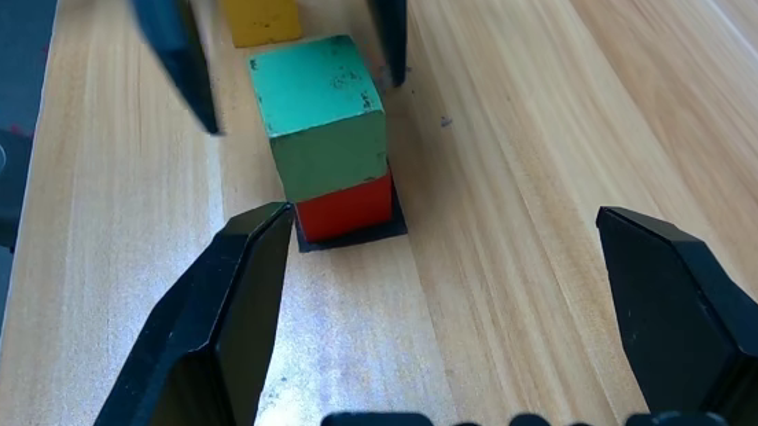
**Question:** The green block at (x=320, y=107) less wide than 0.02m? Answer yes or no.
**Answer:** No.

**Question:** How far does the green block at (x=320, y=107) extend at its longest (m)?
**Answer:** Roughly 0.053m.

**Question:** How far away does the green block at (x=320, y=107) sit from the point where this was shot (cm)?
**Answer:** Roughly 17.6cm.

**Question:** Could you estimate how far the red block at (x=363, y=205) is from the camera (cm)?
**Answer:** Roughly 22.3cm.

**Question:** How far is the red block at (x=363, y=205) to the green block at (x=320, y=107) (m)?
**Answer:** Roughly 0.058m.

